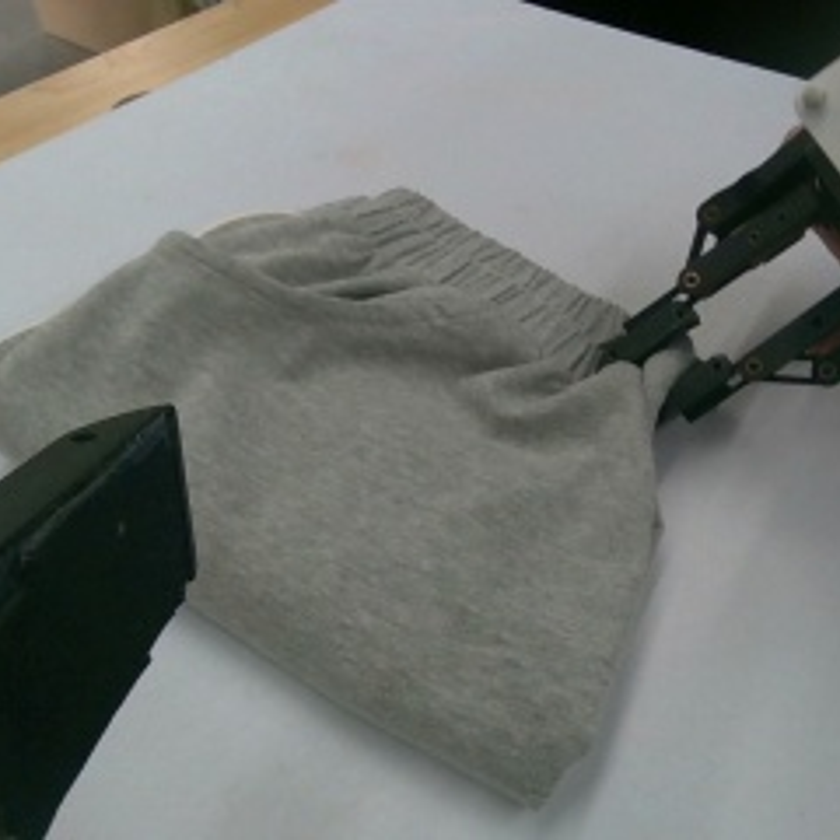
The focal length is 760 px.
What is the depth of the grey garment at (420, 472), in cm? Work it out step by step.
True span ≈ 20.7 cm
Endpoints: (95, 287), (642, 600)
Span in the image = √((642 - 95)² + (600 - 287)²) = 630 px
Depth = focal length × true span / span in the image = 760 × 20.7 / 630 = 25.0 cm
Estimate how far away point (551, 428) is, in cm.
24.6
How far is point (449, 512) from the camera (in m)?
0.224
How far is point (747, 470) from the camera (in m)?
0.277
